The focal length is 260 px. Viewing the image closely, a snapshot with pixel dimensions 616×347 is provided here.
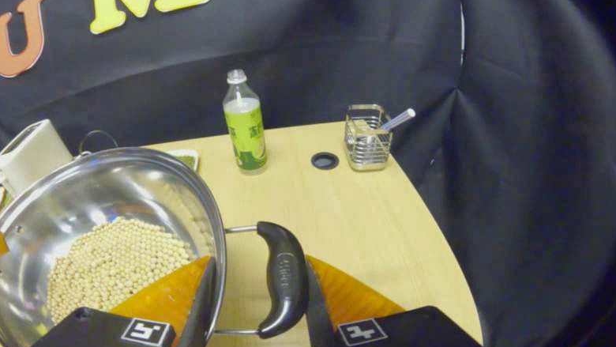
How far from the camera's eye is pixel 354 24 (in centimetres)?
57.5

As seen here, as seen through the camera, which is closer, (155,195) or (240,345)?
(155,195)

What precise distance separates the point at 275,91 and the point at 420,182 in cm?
75.5

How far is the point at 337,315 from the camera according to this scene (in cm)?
8.6

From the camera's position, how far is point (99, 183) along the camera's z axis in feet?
0.646

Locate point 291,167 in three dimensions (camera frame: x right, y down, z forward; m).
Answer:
(-0.031, -0.012, 0.501)

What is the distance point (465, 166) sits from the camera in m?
0.780

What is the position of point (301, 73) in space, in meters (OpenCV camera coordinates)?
(-0.008, -0.308, 0.647)

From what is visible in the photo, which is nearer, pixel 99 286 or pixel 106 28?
pixel 99 286

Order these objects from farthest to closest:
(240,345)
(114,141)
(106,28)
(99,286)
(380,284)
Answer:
1. (114,141)
2. (106,28)
3. (380,284)
4. (240,345)
5. (99,286)

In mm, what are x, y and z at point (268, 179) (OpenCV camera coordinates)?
(-74, 14, 473)

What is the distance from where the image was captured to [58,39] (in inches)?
13.70

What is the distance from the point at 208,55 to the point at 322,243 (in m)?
0.570

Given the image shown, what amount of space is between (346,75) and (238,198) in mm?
498

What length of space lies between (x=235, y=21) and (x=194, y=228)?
1.932 ft

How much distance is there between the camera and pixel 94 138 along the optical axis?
594 millimetres

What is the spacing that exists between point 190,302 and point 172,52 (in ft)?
2.211

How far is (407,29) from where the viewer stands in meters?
0.596

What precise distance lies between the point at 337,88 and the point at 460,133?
476 mm

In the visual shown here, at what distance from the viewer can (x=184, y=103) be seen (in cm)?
62.4

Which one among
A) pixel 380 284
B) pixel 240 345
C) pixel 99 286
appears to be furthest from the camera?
pixel 380 284

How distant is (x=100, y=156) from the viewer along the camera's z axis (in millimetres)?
194

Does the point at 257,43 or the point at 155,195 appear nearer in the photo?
the point at 155,195
